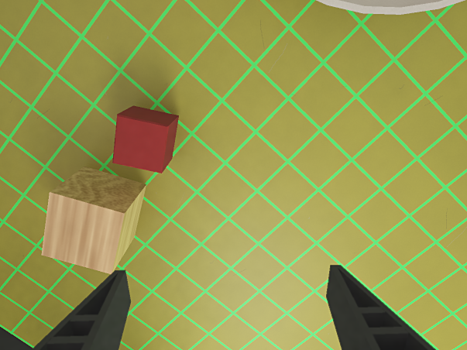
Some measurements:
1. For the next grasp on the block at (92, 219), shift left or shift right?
Left.
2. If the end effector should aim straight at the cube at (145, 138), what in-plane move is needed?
Left: 4.9cm, then up: 1.1cm.
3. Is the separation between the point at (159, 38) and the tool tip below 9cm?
No.
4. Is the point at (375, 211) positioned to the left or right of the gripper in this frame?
Right.
